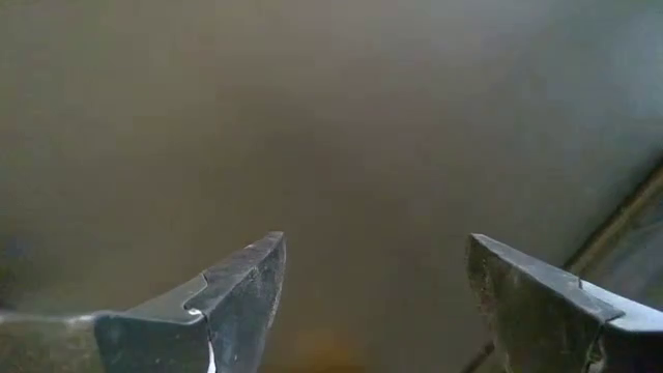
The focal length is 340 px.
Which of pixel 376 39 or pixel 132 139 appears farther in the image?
pixel 376 39

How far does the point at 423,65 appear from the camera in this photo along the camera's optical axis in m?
0.204

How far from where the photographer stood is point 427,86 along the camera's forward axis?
0.209 metres

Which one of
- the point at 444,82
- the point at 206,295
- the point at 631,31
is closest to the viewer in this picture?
the point at 206,295

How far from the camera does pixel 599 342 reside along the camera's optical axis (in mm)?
52

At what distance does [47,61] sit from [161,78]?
0.155 feet

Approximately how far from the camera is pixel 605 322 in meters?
0.052

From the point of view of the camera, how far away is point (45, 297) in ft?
0.584

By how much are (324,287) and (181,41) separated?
0.547ft

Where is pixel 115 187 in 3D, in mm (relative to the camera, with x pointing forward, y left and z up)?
(174, 115, 2)

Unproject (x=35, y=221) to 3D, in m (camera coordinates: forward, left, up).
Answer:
(0.168, 0.151, -0.016)

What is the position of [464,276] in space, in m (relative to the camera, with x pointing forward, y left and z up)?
(0.092, -0.036, -0.024)

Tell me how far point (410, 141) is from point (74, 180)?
0.619ft

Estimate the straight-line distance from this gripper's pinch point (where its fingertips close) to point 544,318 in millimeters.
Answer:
56

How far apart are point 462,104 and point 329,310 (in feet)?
0.541

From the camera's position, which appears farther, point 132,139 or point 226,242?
point 226,242

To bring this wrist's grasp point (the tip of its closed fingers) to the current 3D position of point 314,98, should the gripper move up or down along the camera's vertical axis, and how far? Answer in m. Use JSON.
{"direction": "up", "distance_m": 0.071}

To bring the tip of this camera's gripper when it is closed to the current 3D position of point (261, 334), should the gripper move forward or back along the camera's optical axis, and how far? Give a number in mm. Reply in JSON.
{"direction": "back", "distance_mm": 20}

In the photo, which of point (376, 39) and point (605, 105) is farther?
point (605, 105)

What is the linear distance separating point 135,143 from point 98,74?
3.5 cm

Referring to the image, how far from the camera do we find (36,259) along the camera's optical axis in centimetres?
17.2

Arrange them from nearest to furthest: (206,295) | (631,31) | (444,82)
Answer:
(206,295), (444,82), (631,31)

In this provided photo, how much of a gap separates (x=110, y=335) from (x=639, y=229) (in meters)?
0.382

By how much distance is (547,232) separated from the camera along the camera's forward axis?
0.273 m

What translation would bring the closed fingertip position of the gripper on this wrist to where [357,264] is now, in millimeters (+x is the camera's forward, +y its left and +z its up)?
(119, -6, -32)

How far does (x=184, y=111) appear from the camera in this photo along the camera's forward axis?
0.570 feet

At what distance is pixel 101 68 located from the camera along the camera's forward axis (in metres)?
0.158
